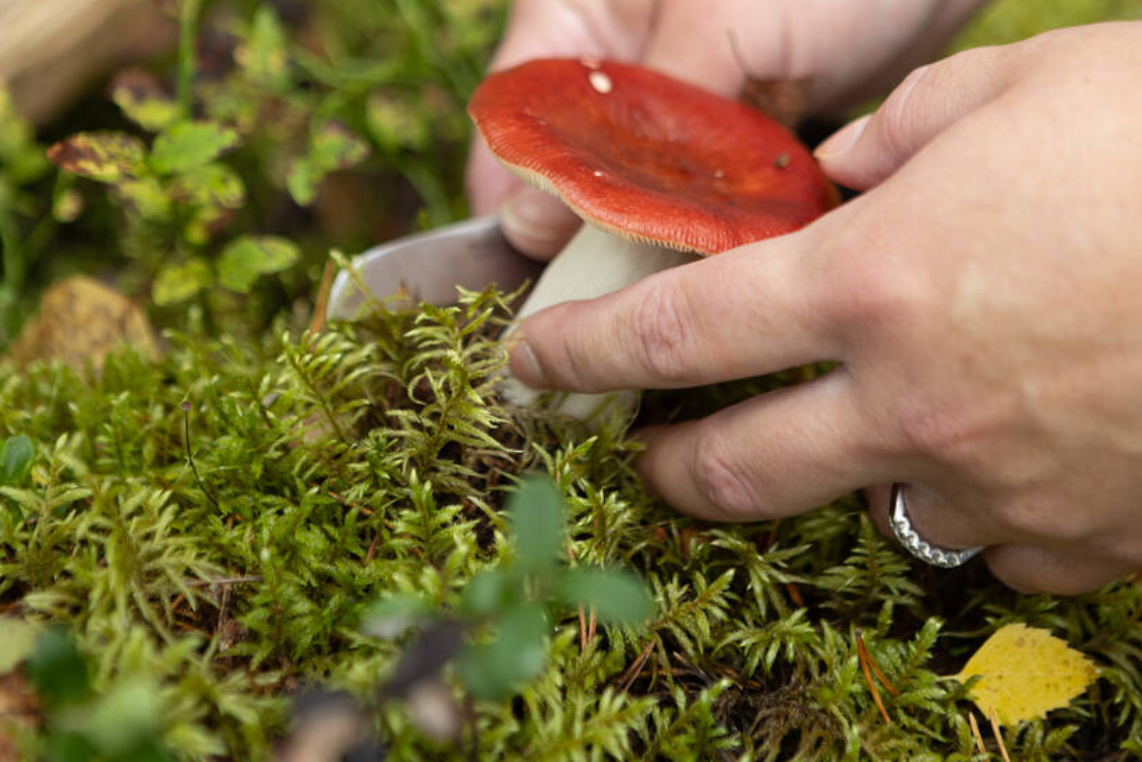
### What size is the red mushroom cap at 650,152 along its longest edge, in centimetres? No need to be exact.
7 cm

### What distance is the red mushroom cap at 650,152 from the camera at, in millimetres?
278 mm

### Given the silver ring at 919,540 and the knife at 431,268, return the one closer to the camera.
the silver ring

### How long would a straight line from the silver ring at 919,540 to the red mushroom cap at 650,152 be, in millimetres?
90 mm

